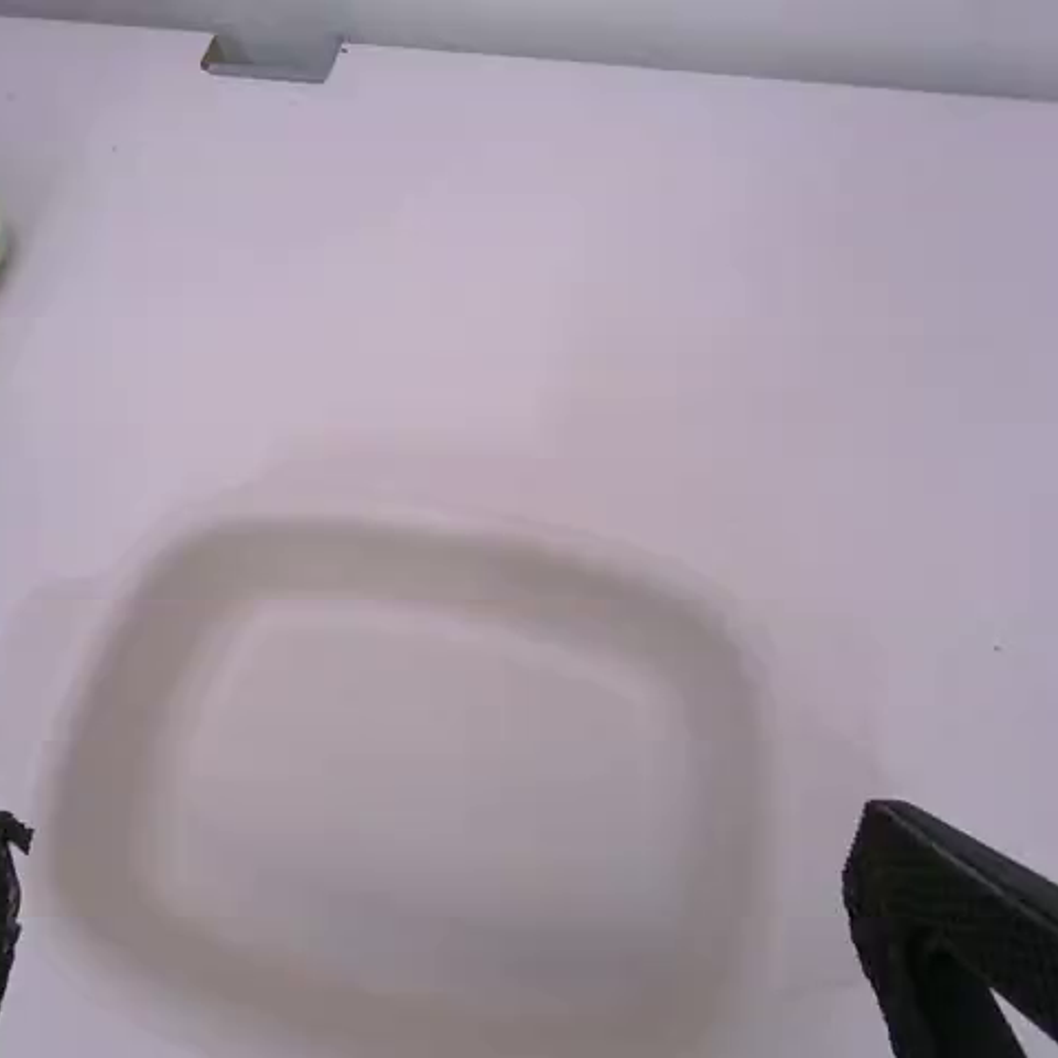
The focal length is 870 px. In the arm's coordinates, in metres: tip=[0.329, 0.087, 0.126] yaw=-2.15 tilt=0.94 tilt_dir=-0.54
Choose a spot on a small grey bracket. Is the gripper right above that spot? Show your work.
Small grey bracket: pixel (305, 65)
Where the gripper would land: (475, 936)
Offset right in the picture ≈ -0.074 m
Offset up in the picture ≈ 0.395 m
Picture right, in the arm's axes = (cos(yaw), sin(yaw)) = (cos(-2.15), sin(-2.15)) = (-0.547, -0.837)
Picture up, in the arm's axes = (-sin(yaw), cos(yaw)) = (0.837, -0.547)
Move = offset right * picture right + offset up * picture up = -0.074 * (-0.547, -0.837) + 0.395 * (0.837, -0.547) = (0.371, -0.154) m
Goal = tip + move = (0.329, 0.087) + (0.371, -0.154) = (0.700, -0.067) m
Length of the move = sqrt(0.371^2 + (-0.154)^2) = 0.402 m
Lined up (within 0.02 m)? 0.402 >= 0.02, so no
